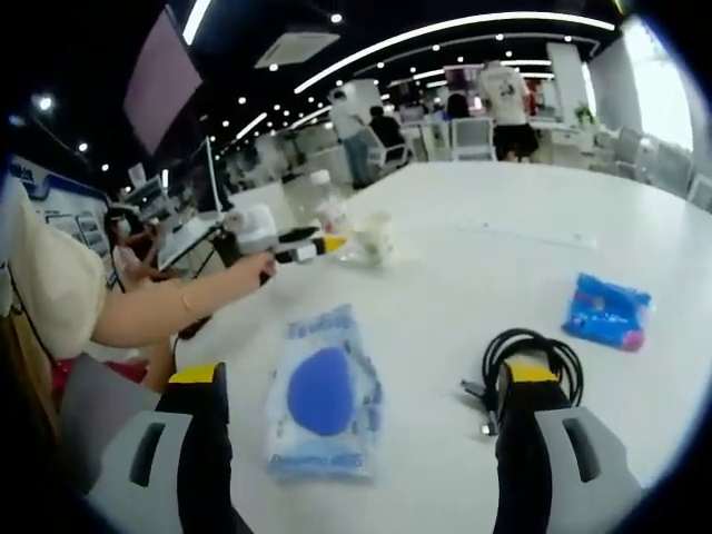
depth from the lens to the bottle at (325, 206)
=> 15.9 inches
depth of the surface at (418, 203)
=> 23.9 inches
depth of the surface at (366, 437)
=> 6.7 inches
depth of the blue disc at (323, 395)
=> 8.7 inches
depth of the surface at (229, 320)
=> 15.7 inches
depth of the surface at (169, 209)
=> 130.9 inches
